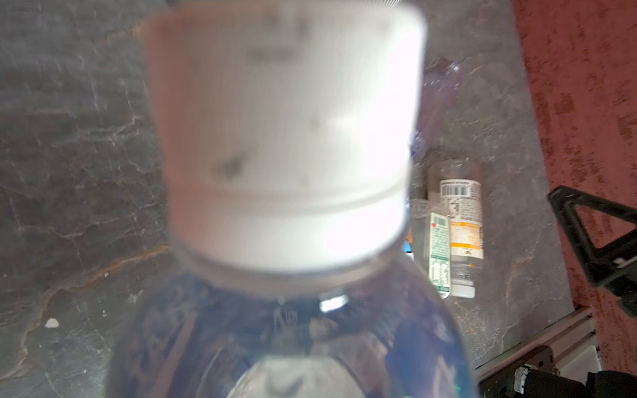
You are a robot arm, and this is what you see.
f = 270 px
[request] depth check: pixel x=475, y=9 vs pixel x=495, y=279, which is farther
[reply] Pixel x=475, y=9
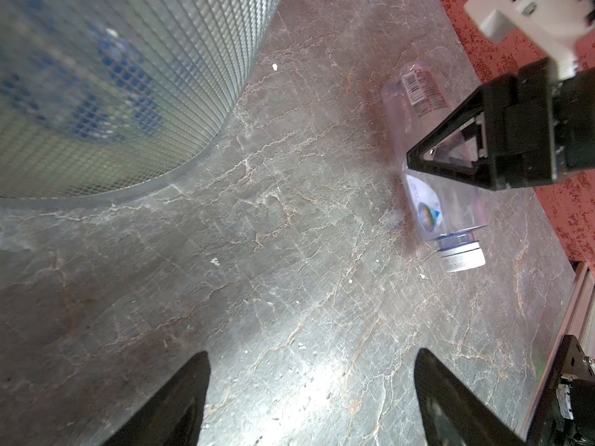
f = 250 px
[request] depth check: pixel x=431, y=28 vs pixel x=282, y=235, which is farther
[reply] Pixel x=431, y=28
